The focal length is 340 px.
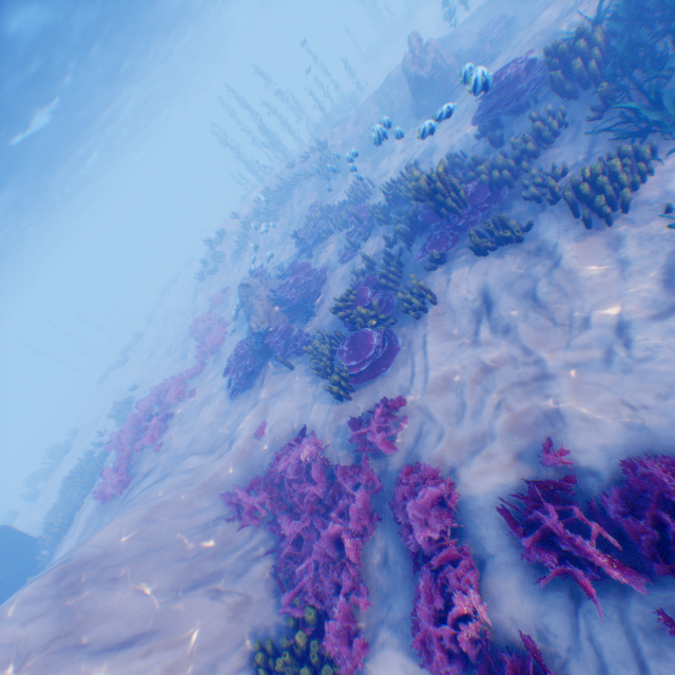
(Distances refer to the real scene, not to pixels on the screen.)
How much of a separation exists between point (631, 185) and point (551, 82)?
10.7 ft

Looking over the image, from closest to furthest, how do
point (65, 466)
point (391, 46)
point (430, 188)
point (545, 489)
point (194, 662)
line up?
1. point (545, 489)
2. point (194, 662)
3. point (430, 188)
4. point (65, 466)
5. point (391, 46)

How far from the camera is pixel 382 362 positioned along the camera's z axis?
8.23 meters

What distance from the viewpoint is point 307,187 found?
20.5m

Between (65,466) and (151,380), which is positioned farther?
(65,466)

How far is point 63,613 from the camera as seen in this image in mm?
5449

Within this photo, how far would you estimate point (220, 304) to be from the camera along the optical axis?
20734 mm

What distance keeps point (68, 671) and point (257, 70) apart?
38629 millimetres

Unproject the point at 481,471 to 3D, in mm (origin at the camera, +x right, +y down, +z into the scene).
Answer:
(2313, 2160, 5422)

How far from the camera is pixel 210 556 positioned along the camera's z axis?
6.82m

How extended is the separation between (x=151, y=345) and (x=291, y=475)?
83.2 ft

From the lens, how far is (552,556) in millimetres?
3803

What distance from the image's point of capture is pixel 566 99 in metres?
7.70

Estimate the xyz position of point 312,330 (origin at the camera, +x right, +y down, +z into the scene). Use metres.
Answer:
(-0.85, -0.24, 11.60)

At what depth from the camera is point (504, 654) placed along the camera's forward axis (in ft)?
12.4

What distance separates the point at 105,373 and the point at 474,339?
127ft

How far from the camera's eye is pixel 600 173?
6273mm

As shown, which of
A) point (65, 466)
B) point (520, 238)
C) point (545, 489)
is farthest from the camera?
point (65, 466)

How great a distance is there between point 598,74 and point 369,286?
21.9 ft

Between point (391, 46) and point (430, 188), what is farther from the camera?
point (391, 46)

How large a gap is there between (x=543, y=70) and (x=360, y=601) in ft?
39.8

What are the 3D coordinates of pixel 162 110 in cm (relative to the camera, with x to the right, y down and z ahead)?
(-2153, -2803, 4162)

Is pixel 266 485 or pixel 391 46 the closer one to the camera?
pixel 266 485
